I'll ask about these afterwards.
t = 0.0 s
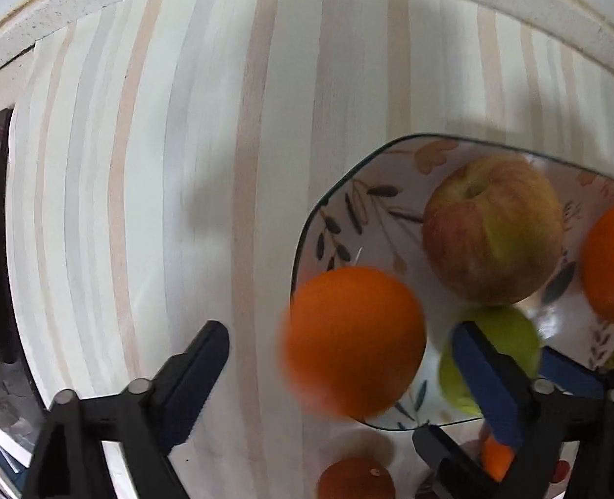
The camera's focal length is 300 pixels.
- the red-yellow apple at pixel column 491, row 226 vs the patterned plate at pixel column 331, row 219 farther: patterned plate
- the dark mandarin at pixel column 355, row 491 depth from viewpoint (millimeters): 138
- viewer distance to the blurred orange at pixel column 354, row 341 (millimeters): 96
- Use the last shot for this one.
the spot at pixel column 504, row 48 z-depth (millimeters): 135
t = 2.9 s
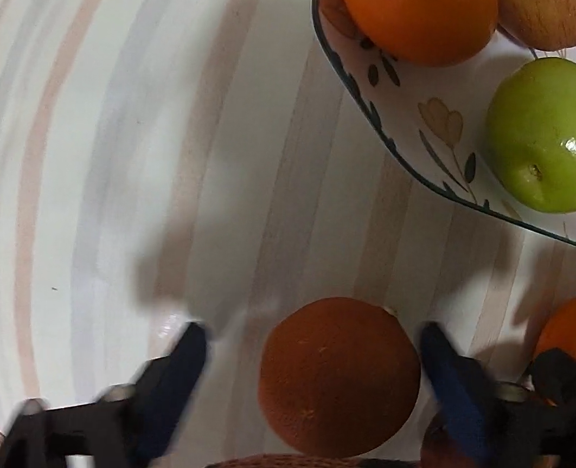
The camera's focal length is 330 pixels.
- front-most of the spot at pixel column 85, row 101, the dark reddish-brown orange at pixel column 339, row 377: dark reddish-brown orange at pixel column 339, row 377
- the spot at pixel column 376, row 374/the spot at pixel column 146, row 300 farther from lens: spot at pixel column 146, row 300
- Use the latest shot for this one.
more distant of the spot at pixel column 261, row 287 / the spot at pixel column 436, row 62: spot at pixel column 261, row 287
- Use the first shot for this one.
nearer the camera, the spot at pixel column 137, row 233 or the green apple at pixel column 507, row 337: green apple at pixel column 507, row 337
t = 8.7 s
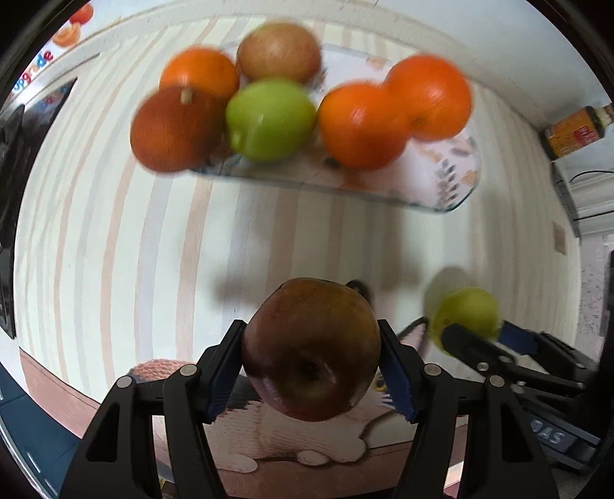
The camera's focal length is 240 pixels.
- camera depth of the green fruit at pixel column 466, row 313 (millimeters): 126
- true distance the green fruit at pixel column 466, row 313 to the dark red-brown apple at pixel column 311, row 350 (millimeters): 111
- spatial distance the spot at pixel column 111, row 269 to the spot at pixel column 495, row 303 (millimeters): 297
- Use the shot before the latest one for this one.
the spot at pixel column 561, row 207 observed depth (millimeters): 87
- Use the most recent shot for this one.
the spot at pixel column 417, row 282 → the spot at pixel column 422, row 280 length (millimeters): 5
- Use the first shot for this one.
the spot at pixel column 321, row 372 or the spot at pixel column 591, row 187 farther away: spot at pixel column 591, row 187
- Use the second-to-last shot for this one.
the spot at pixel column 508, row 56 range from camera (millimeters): 114
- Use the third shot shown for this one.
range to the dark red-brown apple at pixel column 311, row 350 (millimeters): 81
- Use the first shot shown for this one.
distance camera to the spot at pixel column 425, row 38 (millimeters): 137
